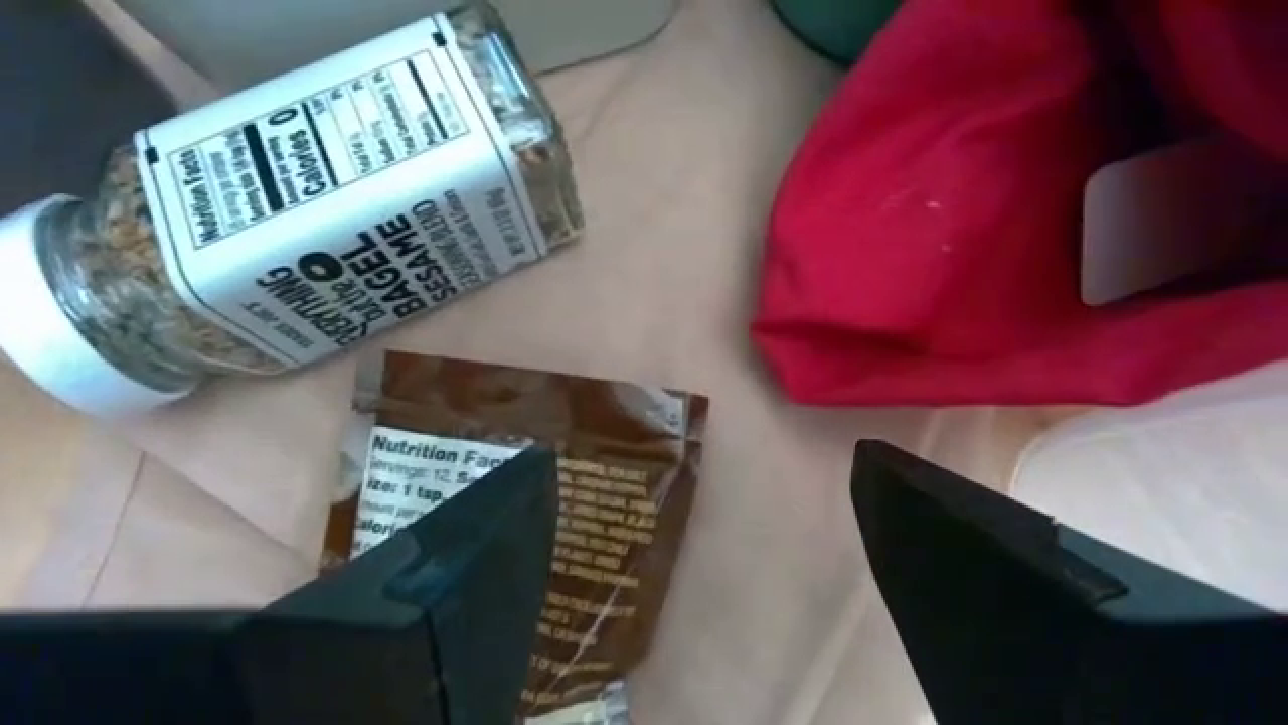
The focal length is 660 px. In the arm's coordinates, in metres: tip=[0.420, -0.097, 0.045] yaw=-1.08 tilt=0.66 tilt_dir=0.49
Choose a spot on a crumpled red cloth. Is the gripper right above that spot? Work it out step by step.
Crumpled red cloth: pixel (1047, 182)
Where the gripper would land: (692, 494)
Gap right in the picture ≈ 0.076 m
Gap up in the picture ≈ 0.064 m
Picture right, in the arm's axes = (cos(yaw), sin(yaw)) = (cos(-1.08), sin(-1.08)) = (0.471, -0.882)
Picture up, in the arm's axes = (-sin(yaw), cos(yaw)) = (0.882, 0.471)
Move = gap right * picture right + gap up * picture up = 0.076 * (0.471, -0.882) + 0.064 * (0.882, 0.471) = (0.092, -0.037) m
New position = tip + move = (0.420, -0.097) + (0.092, -0.037) = (0.512, -0.134) m
Length of the move = sqrt(0.092^2 + (-0.037)^2) = 0.099 m
Lined up (within 0.02 m)? 0.099 >= 0.02, so no
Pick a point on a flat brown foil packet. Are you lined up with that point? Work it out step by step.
Flat brown foil packet: pixel (616, 522)
Where the gripper would land: (692, 494)
Gap right in the picture ≈ -0.015 m
Gap up in the picture ≈ -0.005 m
Picture right, in the arm's axes = (cos(yaw), sin(yaw)) = (cos(-1.08), sin(-1.08)) = (0.471, -0.882)
Picture up, in the arm's axes = (-sin(yaw), cos(yaw)) = (0.882, 0.471)
Move = gap right * picture right + gap up * picture up = -0.015 * (0.471, -0.882) + (-0.005) * (0.882, 0.471) = (-0.011, 0.011) m
New position = tip + move = (0.420, -0.097) + (-0.011, 0.011) = (0.409, -0.086) m
Length of the move = sqrt((-0.011)^2 + 0.011^2) = 0.016 m
Lined up (within 0.02 m)? 0.016 < 0.02, so yes
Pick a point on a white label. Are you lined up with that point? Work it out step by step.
White label: pixel (302, 202)
Where the gripper would land: (692, 494)
Gap right in the picture ≈ -0.072 m
Gap up in the picture ≈ 0.049 m
Picture right, in the arm's axes = (cos(yaw), sin(yaw)) = (cos(-1.08), sin(-1.08)) = (0.471, -0.882)
Picture up, in the arm's axes = (-sin(yaw), cos(yaw)) = (0.882, 0.471)
Move = gap right * picture right + gap up * picture up = -0.072 * (0.471, -0.882) + 0.049 * (0.882, 0.471) = (0.009, 0.087) m
New position = tip + move = (0.420, -0.097) + (0.009, 0.087) = (0.429, -0.010) m
Length of the move = sqrt(0.009^2 + 0.087^2) = 0.087 m
Lined up (within 0.02 m)? 0.087 >= 0.02, so no
